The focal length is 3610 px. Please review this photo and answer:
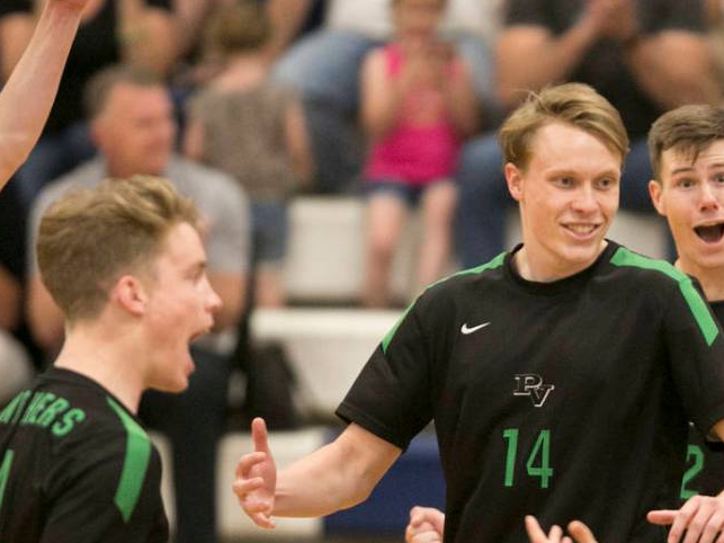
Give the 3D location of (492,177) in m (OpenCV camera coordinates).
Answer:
(0.59, -0.42, 16.19)

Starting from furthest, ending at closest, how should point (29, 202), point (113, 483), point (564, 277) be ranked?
1. point (29, 202)
2. point (564, 277)
3. point (113, 483)

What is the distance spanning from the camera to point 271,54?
17672 mm

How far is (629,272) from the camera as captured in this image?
26.7ft

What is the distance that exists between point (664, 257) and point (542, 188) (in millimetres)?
7711

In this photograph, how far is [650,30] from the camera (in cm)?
1651

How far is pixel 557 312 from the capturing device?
26.7 feet

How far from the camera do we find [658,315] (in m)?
8.02

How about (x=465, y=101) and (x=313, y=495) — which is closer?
(x=313, y=495)

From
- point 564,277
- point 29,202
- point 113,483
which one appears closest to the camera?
point 113,483

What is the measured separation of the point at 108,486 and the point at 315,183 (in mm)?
11595

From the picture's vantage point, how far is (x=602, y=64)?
16.3 meters

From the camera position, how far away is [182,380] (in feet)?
22.8

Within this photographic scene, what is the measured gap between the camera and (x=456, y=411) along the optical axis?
8.23m

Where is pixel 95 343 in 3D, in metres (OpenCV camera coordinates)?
(-0.50, 0.14, 6.82)

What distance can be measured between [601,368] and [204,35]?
37.7ft

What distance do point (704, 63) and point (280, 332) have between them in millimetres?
2271

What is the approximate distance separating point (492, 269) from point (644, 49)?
25.9ft

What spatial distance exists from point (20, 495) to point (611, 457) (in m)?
1.84

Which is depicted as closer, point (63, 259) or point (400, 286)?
point (63, 259)

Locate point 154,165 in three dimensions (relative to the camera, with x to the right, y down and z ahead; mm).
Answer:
(-875, -449, 15217)

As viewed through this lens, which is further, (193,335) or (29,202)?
(29,202)

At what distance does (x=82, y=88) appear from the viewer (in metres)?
17.3
